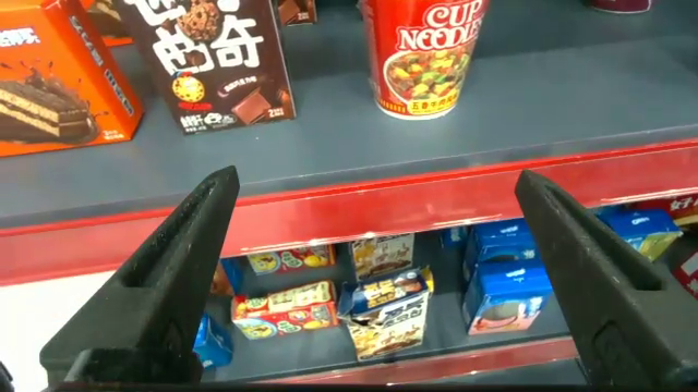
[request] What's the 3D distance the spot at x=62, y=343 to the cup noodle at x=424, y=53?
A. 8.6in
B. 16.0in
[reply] A. 8.6in
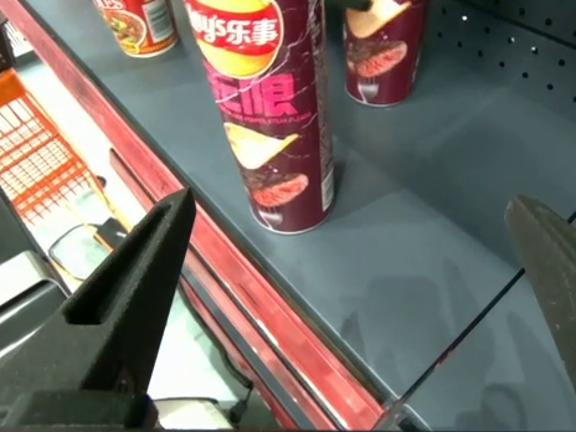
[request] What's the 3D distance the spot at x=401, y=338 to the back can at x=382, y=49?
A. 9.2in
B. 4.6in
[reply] A. 9.2in
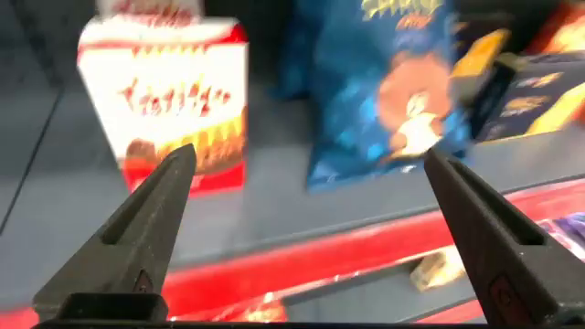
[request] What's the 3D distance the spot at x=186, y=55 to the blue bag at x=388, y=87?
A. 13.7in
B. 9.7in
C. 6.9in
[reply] C. 6.9in
